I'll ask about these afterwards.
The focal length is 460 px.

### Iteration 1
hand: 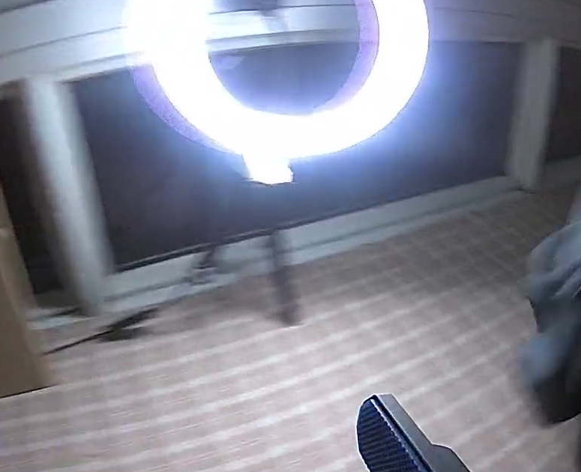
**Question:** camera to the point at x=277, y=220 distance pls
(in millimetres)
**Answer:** Approx. 712 mm.


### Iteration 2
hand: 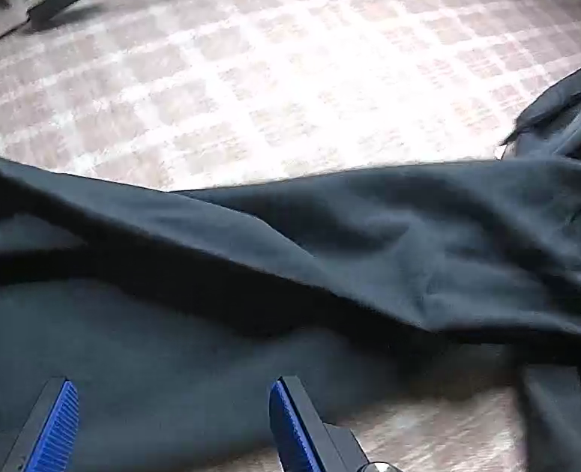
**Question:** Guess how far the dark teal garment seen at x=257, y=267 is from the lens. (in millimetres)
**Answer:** Approx. 201 mm.


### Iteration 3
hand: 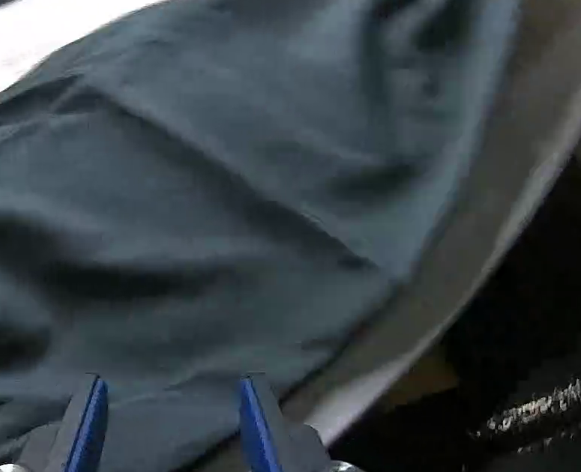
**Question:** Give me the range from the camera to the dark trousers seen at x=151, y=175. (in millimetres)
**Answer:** Approx. 198 mm.

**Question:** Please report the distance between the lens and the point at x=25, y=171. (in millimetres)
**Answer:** Approx. 176 mm.

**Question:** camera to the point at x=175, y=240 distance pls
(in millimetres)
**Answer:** Approx. 189 mm.

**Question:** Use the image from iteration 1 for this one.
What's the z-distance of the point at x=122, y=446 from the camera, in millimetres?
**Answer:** Approx. 402 mm.

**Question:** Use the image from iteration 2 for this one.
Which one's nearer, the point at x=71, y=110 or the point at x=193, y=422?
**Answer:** The point at x=193, y=422.


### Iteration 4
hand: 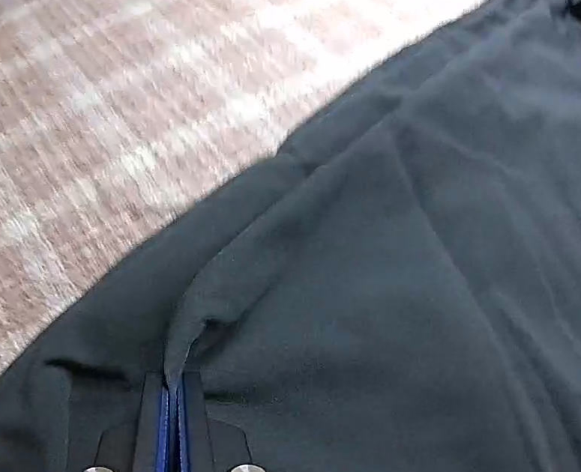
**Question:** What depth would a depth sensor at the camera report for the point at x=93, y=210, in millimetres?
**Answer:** Approx. 152 mm.

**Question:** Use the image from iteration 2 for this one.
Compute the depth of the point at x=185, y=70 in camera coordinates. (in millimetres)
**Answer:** Approx. 264 mm.

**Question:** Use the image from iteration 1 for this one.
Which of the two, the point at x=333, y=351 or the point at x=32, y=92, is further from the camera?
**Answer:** The point at x=333, y=351.

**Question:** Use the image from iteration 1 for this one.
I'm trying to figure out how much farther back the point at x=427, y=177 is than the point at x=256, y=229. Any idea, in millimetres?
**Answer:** Approx. 115 mm.

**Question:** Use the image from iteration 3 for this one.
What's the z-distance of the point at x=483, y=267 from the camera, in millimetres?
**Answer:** Approx. 252 mm.

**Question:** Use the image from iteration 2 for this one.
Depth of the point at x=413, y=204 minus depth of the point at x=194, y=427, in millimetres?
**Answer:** Approx. 62 mm.

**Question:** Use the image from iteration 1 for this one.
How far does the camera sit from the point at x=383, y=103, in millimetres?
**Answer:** Approx. 489 mm.

